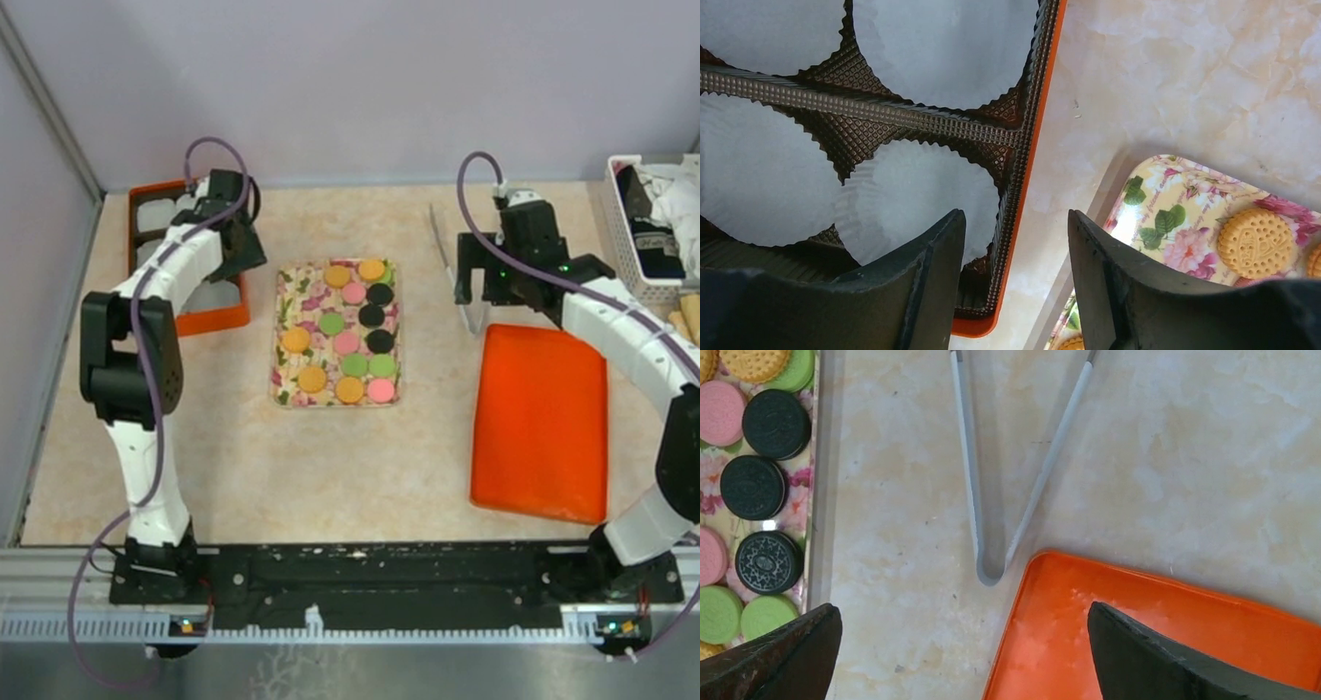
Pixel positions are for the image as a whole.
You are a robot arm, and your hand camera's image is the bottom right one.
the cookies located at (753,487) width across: 48 mm.
